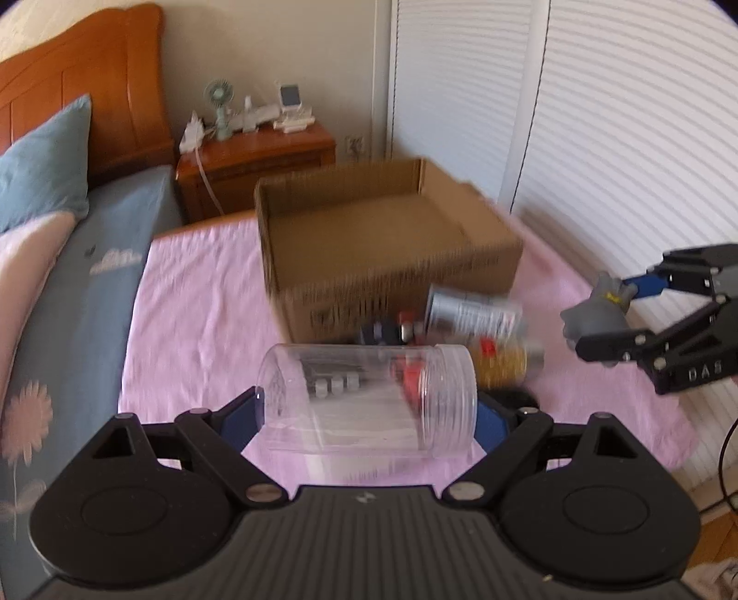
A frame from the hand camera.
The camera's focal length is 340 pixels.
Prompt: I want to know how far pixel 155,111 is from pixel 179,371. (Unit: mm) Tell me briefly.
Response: The segment joining pixel 155,111 and pixel 179,371 has a length of 969 mm.

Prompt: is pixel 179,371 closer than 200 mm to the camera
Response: No.

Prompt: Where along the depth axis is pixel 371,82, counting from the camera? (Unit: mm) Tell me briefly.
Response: Pixel 371,82 lies at roughly 1182 mm from the camera.

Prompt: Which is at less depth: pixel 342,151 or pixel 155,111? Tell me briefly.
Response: The nearer to the camera, of pixel 342,151 and pixel 155,111, is pixel 155,111.

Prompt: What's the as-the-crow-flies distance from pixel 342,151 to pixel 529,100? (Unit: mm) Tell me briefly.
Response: The Euclidean distance from pixel 342,151 to pixel 529,100 measures 935 mm.

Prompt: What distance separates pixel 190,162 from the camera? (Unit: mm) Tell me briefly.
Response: Seen from the camera, pixel 190,162 lies at a depth of 854 mm.

